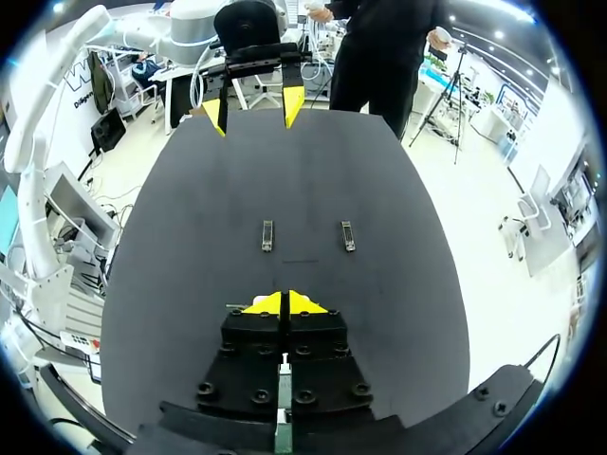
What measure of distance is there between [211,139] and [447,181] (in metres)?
2.057

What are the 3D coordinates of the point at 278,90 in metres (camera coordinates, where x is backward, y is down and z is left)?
(-2.161, -1.678, 0.185)

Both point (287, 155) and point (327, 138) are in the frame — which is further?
point (327, 138)

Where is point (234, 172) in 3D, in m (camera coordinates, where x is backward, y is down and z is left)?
(-0.400, -0.102, 0.121)

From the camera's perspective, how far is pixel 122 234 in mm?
317

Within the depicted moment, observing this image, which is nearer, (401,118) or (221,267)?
(221,267)

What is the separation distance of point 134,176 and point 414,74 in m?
2.341

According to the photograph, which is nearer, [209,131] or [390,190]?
[390,190]

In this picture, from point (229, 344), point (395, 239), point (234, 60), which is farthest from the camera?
point (395, 239)

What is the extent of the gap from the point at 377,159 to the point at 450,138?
2765mm

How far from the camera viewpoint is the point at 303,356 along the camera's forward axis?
0.231 ft

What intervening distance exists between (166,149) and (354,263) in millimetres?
554

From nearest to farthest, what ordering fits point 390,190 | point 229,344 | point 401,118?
point 229,344 < point 390,190 < point 401,118

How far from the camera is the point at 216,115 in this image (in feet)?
0.544

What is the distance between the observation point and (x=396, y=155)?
0.437 meters

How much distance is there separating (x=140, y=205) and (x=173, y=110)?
2.157m

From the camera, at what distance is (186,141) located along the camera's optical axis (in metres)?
0.473

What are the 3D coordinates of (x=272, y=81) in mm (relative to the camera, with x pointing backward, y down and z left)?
(-1946, -1673, 240)

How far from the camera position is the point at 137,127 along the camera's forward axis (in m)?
2.135

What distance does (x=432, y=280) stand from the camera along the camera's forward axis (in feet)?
0.890

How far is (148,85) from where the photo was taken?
1626 millimetres

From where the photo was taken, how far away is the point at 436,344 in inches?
8.29

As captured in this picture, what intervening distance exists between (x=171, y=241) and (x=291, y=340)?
32.0 cm
